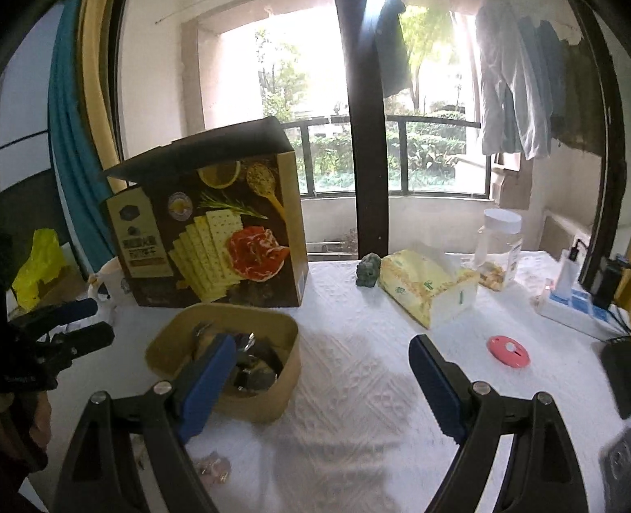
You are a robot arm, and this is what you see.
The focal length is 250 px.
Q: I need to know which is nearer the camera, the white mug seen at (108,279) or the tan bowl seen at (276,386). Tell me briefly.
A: Closer: the tan bowl
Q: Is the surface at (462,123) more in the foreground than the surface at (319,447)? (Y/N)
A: N
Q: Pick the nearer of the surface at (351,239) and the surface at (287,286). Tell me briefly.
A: The surface at (287,286).
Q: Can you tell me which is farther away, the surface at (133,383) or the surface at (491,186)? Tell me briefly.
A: My answer is the surface at (491,186).
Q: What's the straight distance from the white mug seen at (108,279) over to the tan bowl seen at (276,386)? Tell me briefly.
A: Approximately 41.4 cm.
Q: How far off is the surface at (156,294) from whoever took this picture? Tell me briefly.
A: I'd say 37.0 cm.
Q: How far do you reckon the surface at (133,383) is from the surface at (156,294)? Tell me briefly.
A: Somewhere around 17.8 cm.
